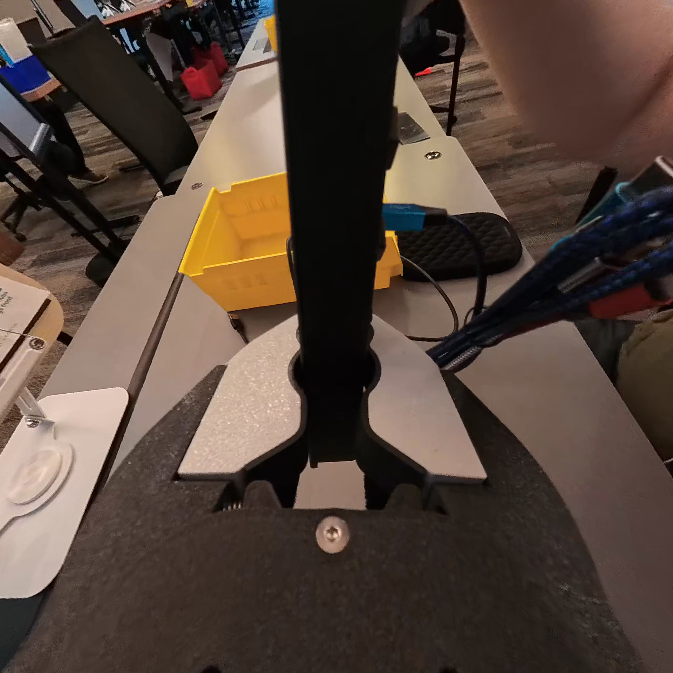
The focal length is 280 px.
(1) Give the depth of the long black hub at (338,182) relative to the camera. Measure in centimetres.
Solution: 5.9 centimeters
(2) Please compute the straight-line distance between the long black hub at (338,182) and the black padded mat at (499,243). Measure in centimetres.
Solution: 43.6 centimeters
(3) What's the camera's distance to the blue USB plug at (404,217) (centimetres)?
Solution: 9.2 centimeters
